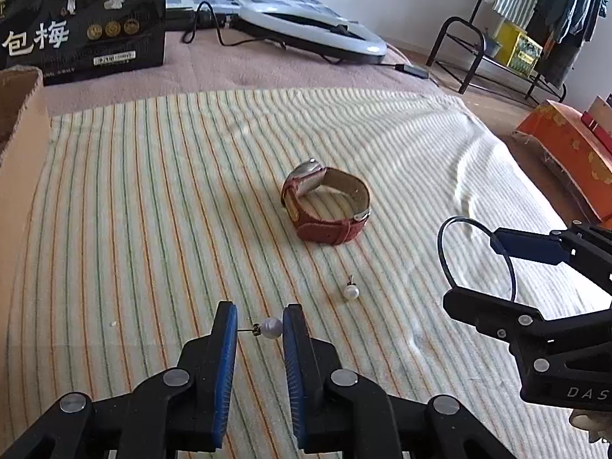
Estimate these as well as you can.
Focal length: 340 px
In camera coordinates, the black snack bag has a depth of 26.0 centimetres.
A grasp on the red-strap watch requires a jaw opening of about 5.7 centimetres.
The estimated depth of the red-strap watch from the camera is 22.3 centimetres.
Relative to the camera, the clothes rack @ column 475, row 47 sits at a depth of 141.4 centimetres.
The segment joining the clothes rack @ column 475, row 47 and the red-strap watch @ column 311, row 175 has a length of 196.3 centimetres.
